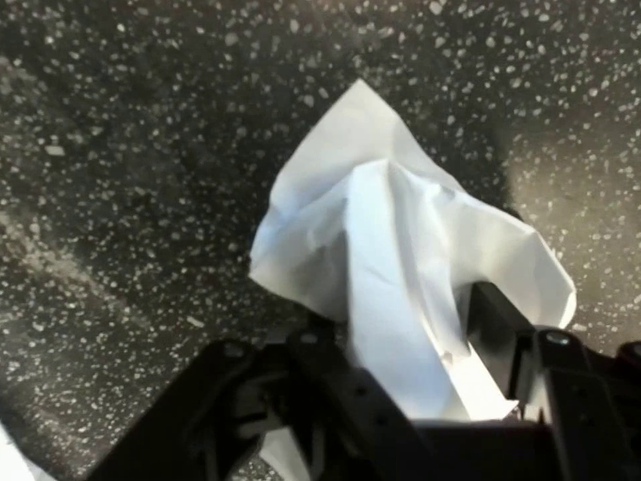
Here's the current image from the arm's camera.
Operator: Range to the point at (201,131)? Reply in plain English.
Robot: The camera is 0.147 m from the point at (201,131).
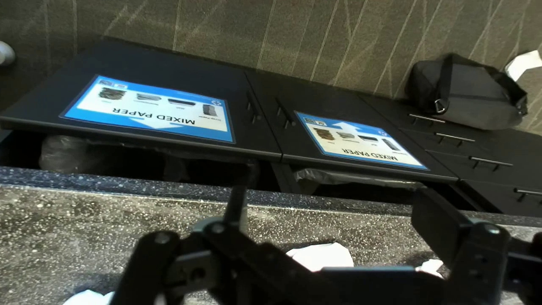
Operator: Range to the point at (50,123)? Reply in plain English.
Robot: The camera is 0.490 m from the point at (50,123).
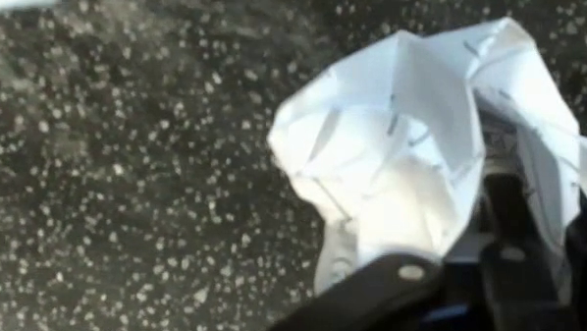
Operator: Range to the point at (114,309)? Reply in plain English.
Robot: The camera is 0.219 m from the point at (114,309).
